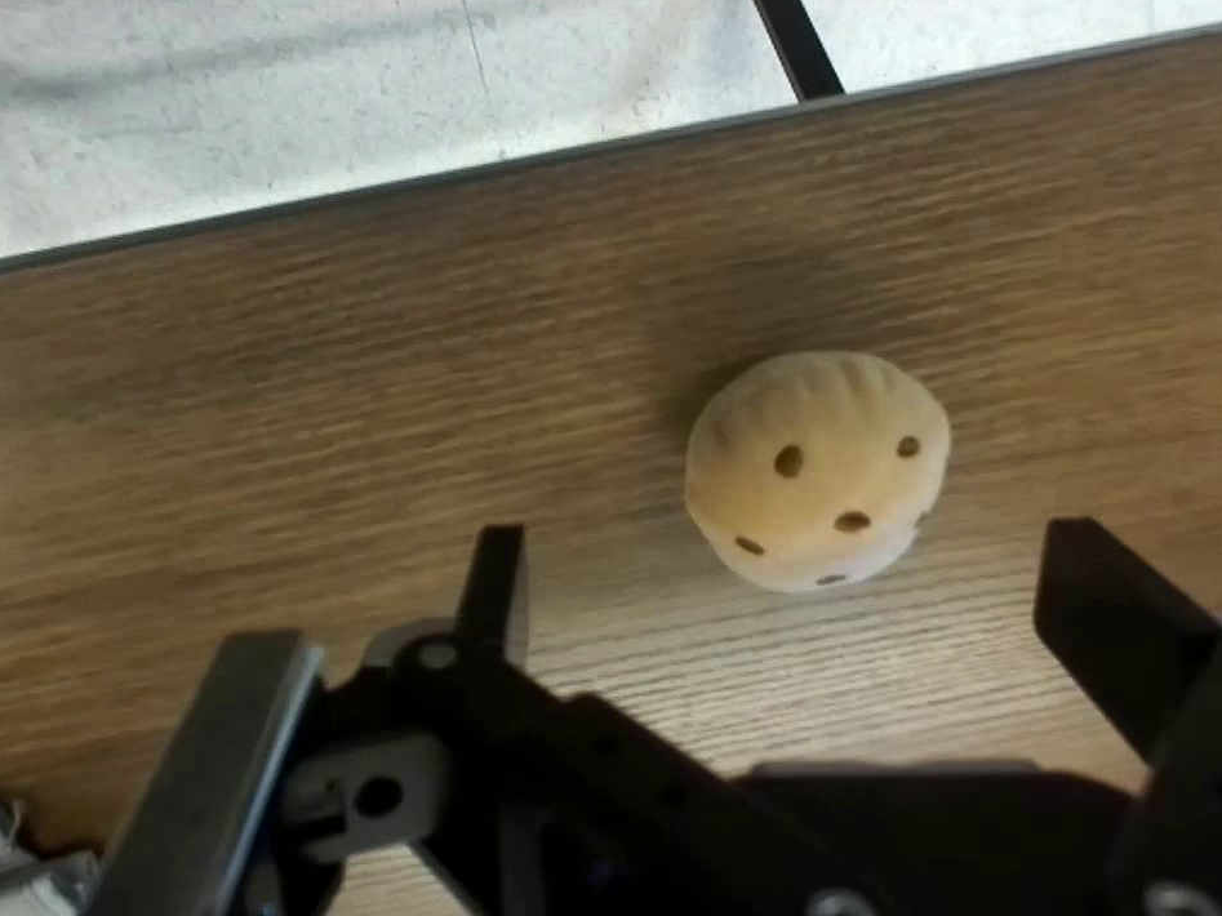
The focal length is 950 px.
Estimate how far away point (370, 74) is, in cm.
86.9
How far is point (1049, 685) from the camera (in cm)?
24.2
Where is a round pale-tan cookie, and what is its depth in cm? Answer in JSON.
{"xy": [817, 470], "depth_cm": 17.0}
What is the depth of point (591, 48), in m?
0.885
